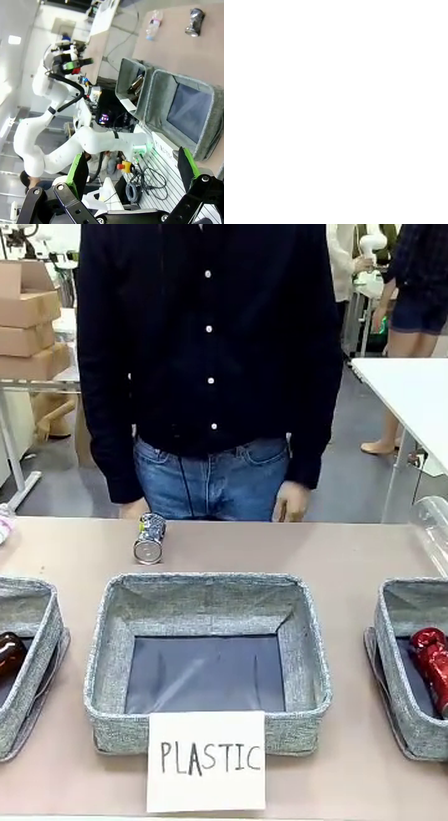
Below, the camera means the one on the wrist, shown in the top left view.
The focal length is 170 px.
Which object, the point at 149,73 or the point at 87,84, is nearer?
the point at 149,73

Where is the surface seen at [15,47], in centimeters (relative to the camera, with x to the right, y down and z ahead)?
(-265.6, -174.2, 386.1)

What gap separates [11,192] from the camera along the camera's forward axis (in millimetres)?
2819

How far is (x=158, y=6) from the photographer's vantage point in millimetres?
2250

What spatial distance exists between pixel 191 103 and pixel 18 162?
13.847 feet

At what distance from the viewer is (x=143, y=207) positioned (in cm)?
90.6

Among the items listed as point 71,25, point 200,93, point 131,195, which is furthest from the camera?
point 71,25

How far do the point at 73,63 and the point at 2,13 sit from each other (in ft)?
10.88

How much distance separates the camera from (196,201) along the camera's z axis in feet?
0.25

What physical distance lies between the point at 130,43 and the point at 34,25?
13.901 ft

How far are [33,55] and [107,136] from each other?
5565 mm

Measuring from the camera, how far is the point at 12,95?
184.47 inches

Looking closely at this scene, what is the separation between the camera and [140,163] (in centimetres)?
100.0

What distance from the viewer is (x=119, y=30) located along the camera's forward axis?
245.9cm

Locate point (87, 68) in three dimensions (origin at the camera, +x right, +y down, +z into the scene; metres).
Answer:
(-0.333, -0.587, 2.256)

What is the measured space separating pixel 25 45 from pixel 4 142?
10.027ft

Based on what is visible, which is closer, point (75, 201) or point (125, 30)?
point (75, 201)

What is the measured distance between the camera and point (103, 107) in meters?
2.38

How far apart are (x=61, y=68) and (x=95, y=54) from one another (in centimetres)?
145.6

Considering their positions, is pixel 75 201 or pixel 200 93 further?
pixel 200 93

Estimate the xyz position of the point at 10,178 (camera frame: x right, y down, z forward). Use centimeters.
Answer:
(-228.4, 145.1, 309.4)

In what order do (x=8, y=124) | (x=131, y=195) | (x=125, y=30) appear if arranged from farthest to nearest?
(x=8, y=124) → (x=125, y=30) → (x=131, y=195)

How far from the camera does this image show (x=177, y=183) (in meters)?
0.70
